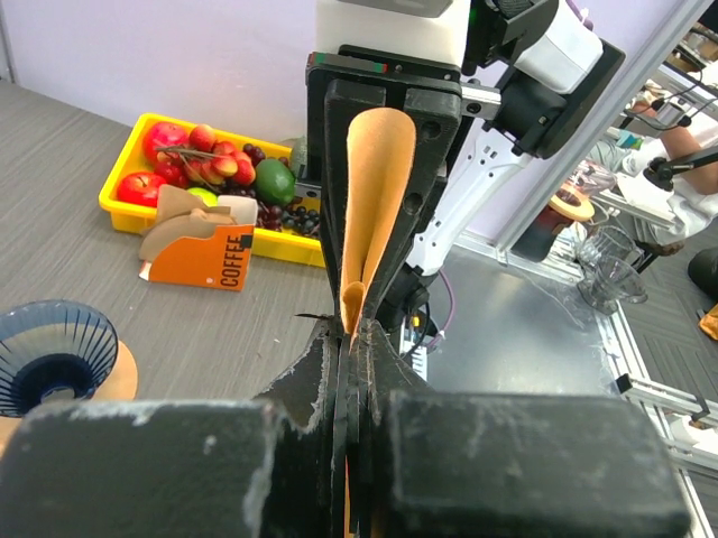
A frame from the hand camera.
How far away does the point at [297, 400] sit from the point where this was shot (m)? 0.078 m.
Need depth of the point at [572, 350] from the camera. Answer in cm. 80.9 cm.
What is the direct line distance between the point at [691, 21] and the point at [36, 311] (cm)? 88.9 cm.
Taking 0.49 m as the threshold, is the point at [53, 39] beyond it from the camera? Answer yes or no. Yes.
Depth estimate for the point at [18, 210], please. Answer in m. 0.611 m.
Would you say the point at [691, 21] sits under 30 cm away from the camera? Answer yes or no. No.
